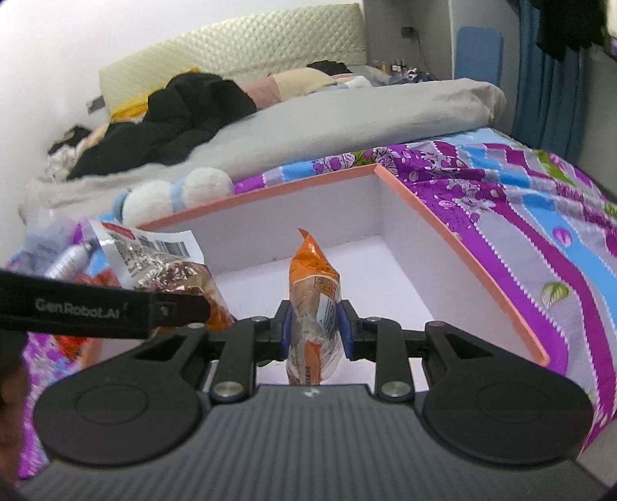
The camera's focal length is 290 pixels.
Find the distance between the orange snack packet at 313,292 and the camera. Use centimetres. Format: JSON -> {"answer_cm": 13.6}
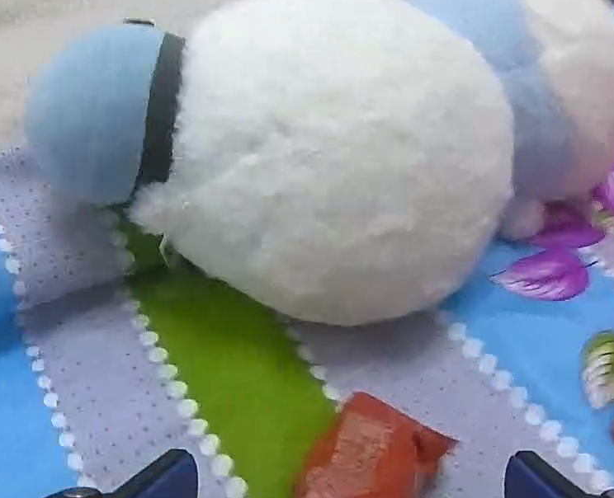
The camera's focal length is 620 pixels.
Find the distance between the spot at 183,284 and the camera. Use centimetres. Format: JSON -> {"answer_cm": 24.5}
